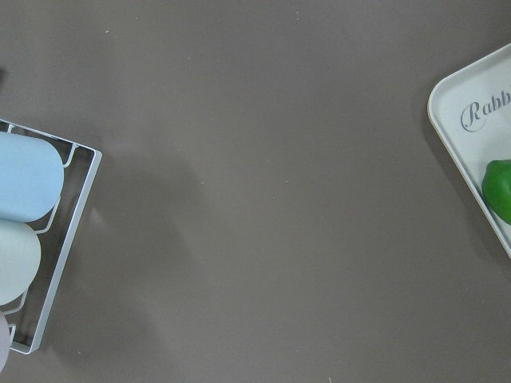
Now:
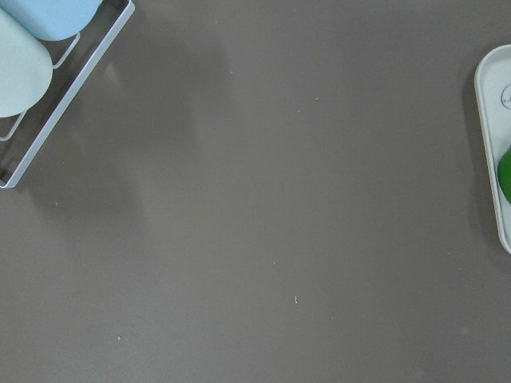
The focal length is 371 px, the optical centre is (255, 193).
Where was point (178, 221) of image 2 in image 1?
[194, 336]
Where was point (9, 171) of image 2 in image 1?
[31, 334]
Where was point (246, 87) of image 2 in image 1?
[219, 191]
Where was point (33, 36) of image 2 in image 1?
[18, 222]
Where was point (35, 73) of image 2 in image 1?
[24, 256]
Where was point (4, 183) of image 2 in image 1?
[28, 348]
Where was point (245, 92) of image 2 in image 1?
[220, 197]
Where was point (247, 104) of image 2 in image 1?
[224, 206]
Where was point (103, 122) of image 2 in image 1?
[101, 264]
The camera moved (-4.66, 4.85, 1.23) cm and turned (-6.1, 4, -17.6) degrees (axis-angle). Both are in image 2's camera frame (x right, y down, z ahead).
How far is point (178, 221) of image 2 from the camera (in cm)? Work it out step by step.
Same point in image 1: (194, 336)
Lens distortion: small
Without the rotation = (194, 336) rotated by (6.1, -4, 17.6) degrees = (136, 267)
Disparity in y = 267 - 221 = 46 px
Pixels from centre = 267 - 193 = 74 px
Depth = (focal length × move down - pixels from centre × move ahead) / disparity = (371 × 4.85 - 74 × 1.23) / 46 = (1799.35 - 91.02) / 46 = 1708.33 / 46 = 37.1 cm
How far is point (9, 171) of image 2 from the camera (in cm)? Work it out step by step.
Same point in image 1: (31, 334)
Lens distortion: small
Without the rotation = (31, 334) rotated by (6.1, -4, 17.6) degrees = (-27, 218)
Disparity in y = 218 - 171 = 47 px
Pixels from centre = 218 - 193 = 25 px
Depth = (focal length × move down - pixels from centre × move ahead) / disparity = (371 × 4.85 - 25 × 1.23) / 47 = (1799.35 - 30.75) / 47 = 1768.6 / 47 = 37.6 cm
